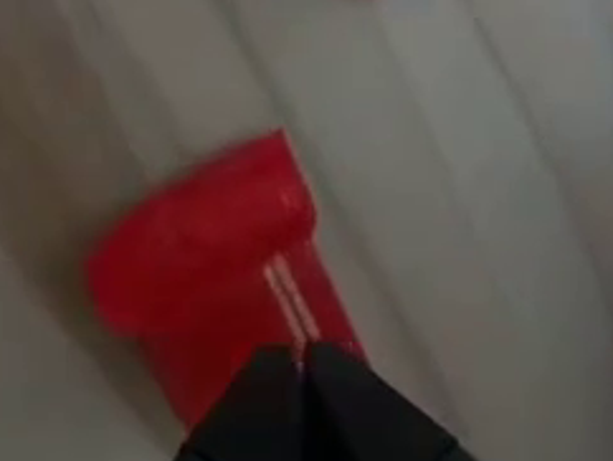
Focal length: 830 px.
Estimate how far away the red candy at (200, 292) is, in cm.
12.5
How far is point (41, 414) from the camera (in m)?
0.125
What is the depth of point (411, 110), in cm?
13.7
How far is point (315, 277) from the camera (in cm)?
12.9
